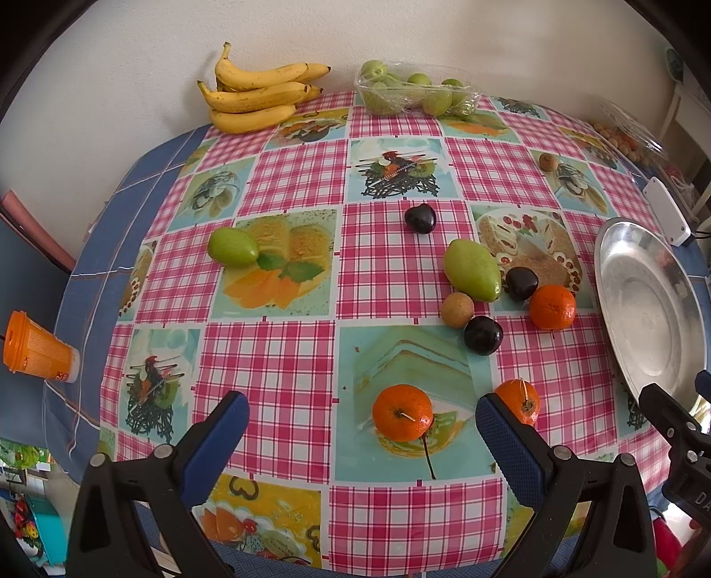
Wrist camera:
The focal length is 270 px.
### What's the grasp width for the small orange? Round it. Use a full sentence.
The width across the small orange works out to 4 cm.

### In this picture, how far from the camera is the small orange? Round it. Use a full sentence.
Seen from the camera, the small orange lies at a depth of 15 cm.

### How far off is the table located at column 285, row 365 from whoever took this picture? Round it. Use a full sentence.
The table appears at a camera distance of 20 cm.

